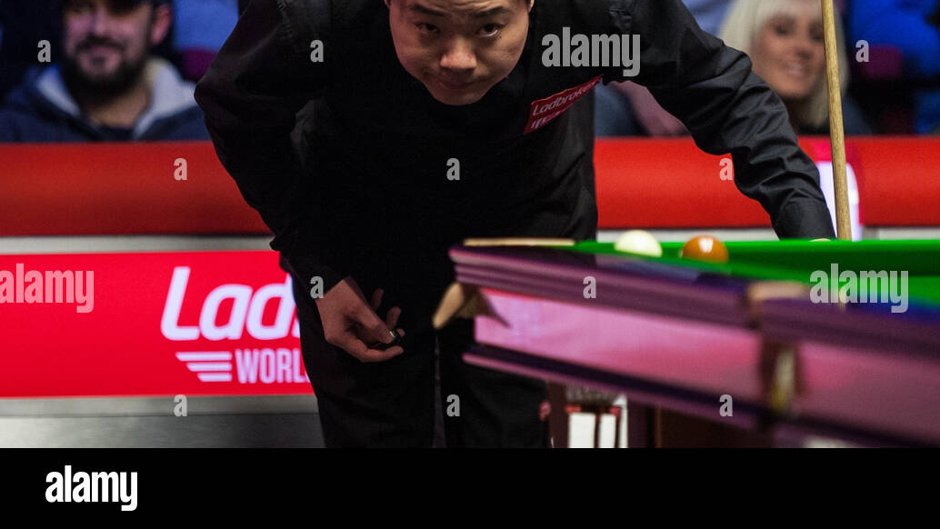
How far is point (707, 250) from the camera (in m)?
3.330
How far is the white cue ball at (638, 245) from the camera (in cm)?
346.5
